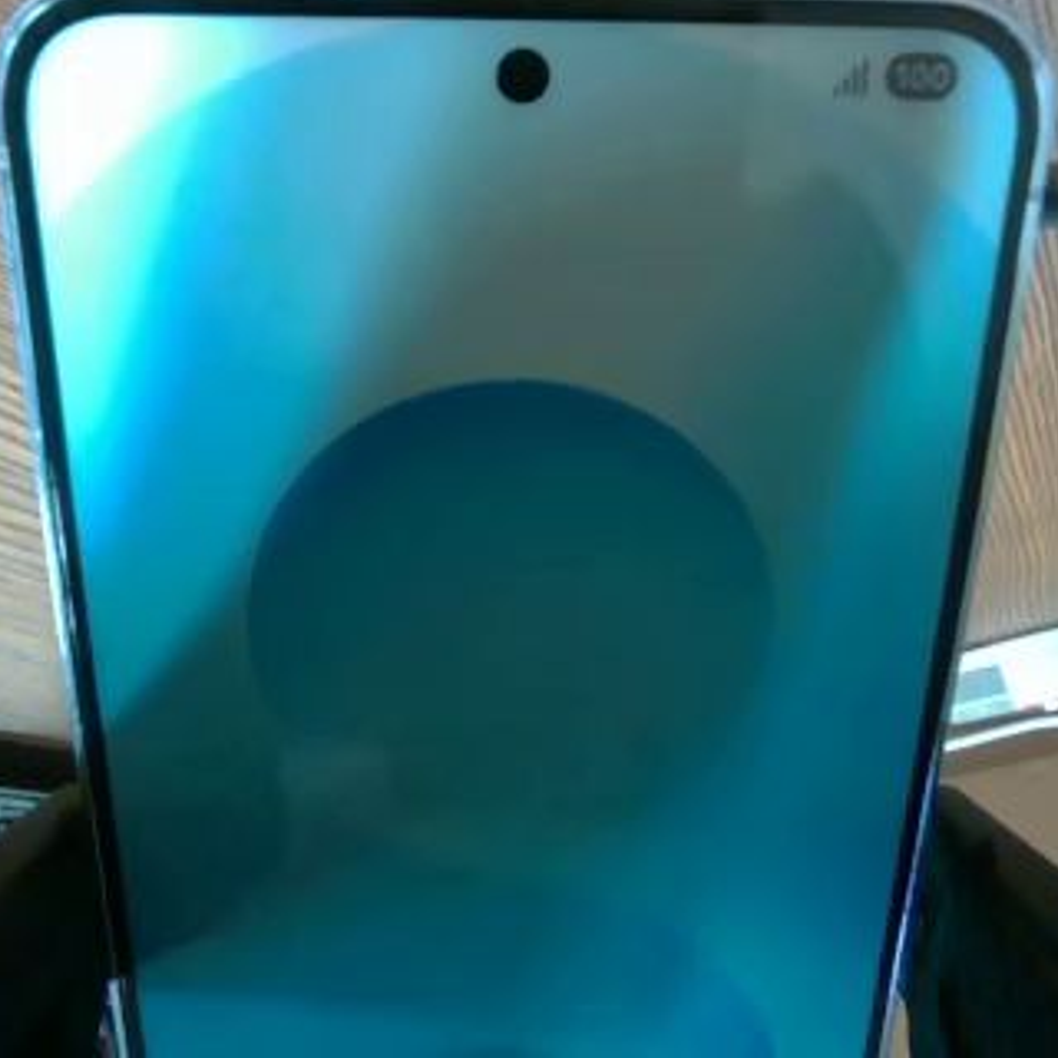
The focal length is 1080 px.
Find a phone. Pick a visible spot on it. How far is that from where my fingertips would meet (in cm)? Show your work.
Where the fingertips would meet: at (506, 844), depth: about 9.5 cm
Phone: at (520, 269), depth: about 7.0 cm
Forward = object depth - fingertip depth = 7.0 - 9.5 = -2.5 cm
Right of the fingertips: about 0.1 cm
Down from the fingertips: about -4.7 cm
Total distance = sqrt(forward^2 + right^2 + down^2) = sqrt((-2.5)^2 + 0.1^2 + (-4.7)^2) = 5.3 cm
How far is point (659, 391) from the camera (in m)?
0.074
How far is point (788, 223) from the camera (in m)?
0.069
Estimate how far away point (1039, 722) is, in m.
0.702
